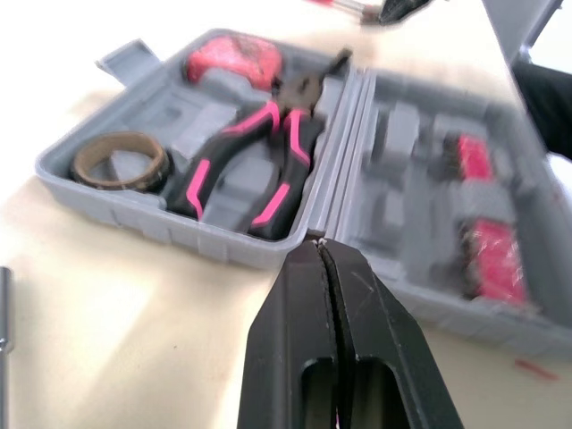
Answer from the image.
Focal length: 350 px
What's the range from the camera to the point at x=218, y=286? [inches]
Its depth is about 5.6 inches.

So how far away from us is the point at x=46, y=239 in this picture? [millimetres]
I'd estimate 143 millimetres.

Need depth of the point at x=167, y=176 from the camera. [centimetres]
That's 16.4 centimetres.

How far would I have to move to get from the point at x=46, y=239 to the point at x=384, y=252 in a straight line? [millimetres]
Estimated: 145 millimetres.

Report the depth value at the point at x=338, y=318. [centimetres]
That's 6.3 centimetres.

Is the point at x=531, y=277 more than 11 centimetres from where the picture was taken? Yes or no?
Yes

